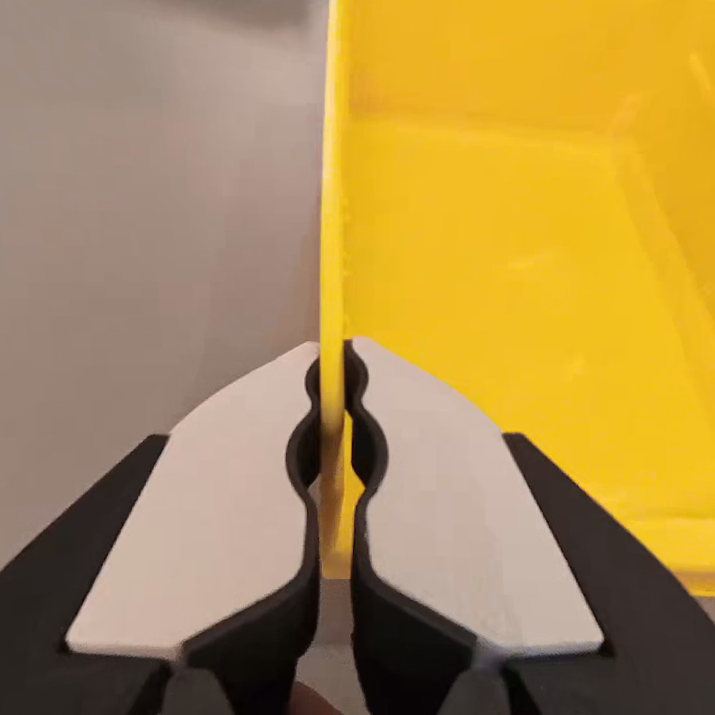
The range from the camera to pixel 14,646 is 6.0 centimetres.
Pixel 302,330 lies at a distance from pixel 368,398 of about 14.6 centimetres.
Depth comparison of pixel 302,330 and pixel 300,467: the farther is pixel 302,330.
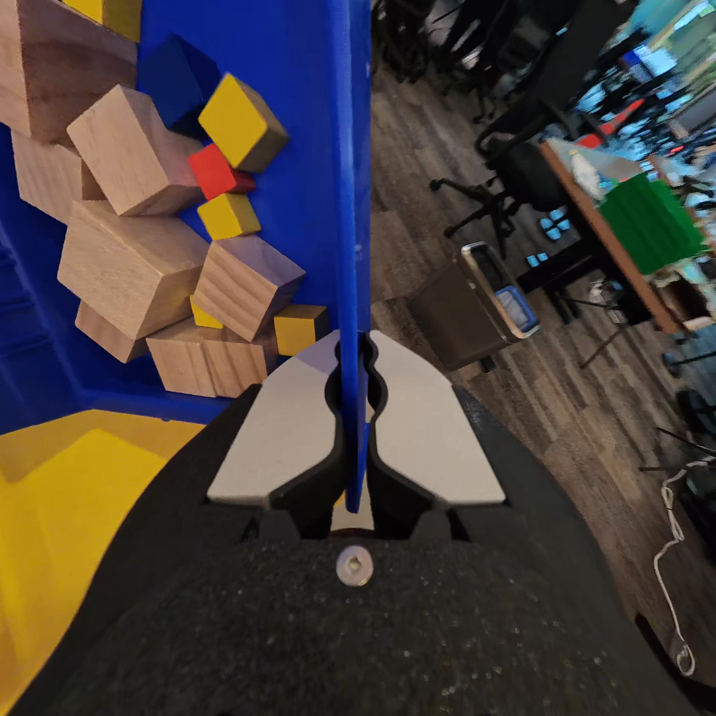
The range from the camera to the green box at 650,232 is 88.8 centimetres.
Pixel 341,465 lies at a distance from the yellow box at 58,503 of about 25.2 centimetres.
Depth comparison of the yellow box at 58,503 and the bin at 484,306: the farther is the bin.
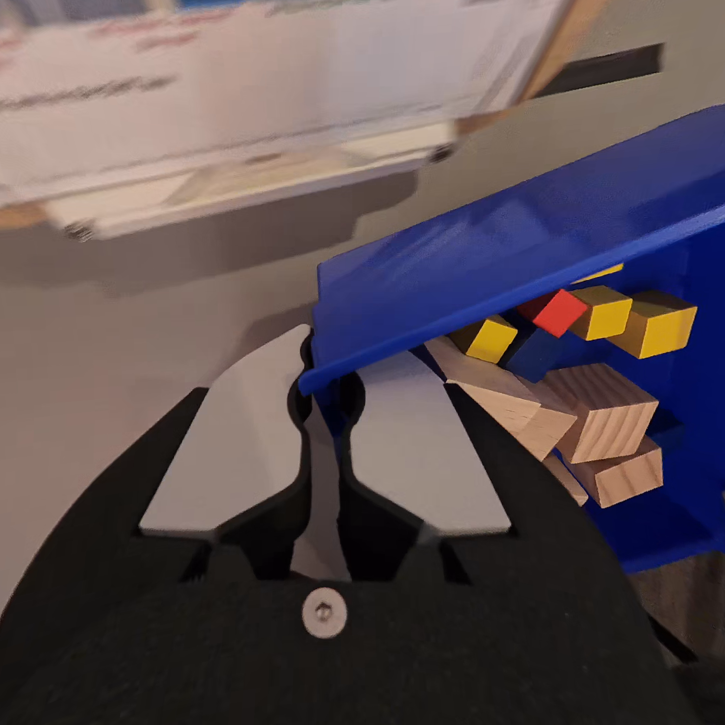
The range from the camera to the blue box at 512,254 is 10.8 centimetres.
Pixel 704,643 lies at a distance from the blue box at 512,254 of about 284.9 centimetres.
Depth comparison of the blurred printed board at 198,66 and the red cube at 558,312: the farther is the red cube.
